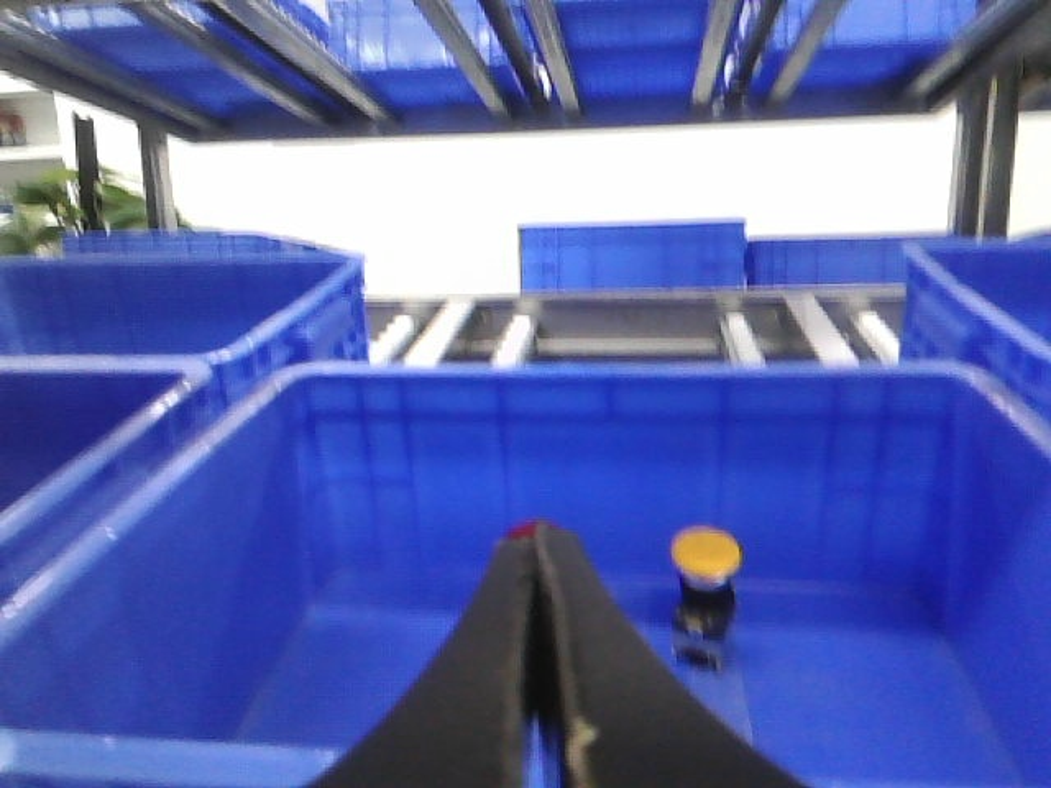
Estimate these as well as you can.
- To slip past the yellow button seen at (706, 554) without contact, should the gripper travel along the right or left part of the frame?
= left
- Turn this picture through a half turn: is the yellow button seen at (706, 554) then on the left or right of it?
= left
